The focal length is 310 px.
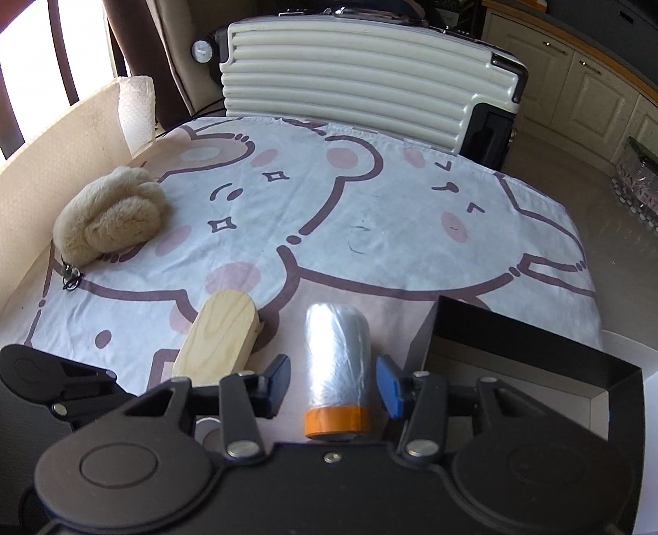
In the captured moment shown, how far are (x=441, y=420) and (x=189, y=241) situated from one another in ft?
0.983

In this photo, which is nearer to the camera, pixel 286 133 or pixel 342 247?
pixel 342 247

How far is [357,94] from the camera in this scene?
397 millimetres

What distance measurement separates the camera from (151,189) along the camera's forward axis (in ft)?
0.972

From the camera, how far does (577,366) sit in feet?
0.585

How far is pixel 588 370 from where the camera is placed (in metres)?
0.176

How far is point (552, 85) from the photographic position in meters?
0.777

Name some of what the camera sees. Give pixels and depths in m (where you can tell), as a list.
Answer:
- beige plush (107,218): 0.250 m
- black open box (514,329): 0.176 m
- clear film roll (335,362)
- white suitcase (362,82): 0.378 m

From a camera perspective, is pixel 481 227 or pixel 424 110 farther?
pixel 424 110

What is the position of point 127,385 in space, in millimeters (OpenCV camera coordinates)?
(-171, 83, 199)

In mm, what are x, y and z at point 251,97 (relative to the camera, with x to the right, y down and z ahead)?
(-147, -326, 447)

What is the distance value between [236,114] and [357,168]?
28.9 centimetres

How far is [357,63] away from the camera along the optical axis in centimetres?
35.5

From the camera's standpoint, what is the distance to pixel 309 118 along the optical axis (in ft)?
1.464

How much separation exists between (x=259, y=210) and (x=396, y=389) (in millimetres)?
274

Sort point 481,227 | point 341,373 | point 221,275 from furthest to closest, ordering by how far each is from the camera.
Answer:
point 481,227 > point 221,275 > point 341,373

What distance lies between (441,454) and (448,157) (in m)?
0.426

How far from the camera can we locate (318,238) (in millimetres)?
300
